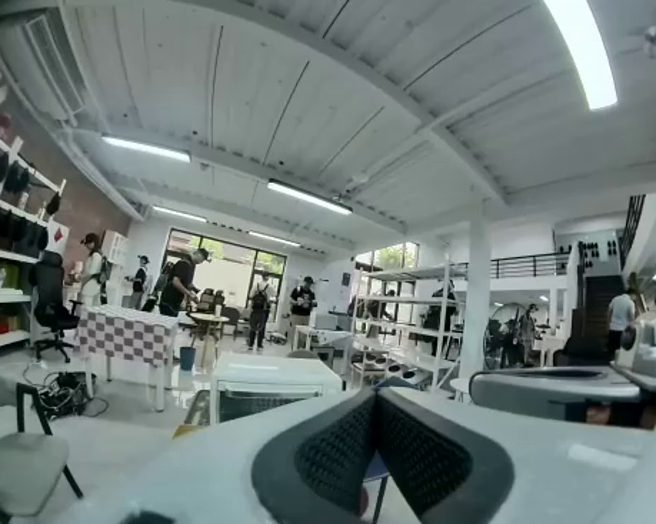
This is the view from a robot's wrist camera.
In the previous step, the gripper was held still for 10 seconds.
whats closer to the camera the surface at (262, 366) or the surface at (210, 244)
the surface at (262, 366)

Is the point located at (276, 383) further away from the camera than the surface at (480, 229)? (yes/no)
no

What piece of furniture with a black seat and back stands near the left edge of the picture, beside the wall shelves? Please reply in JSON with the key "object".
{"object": "office chair"}

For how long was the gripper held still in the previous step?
10 seconds.

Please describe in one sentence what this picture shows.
The picture shows a wide-angle view of a bright indoor workspace with a high white ceiling, several people standing about, and various tables, chairs and shelves, with two dark gripper fingers in the foreground.

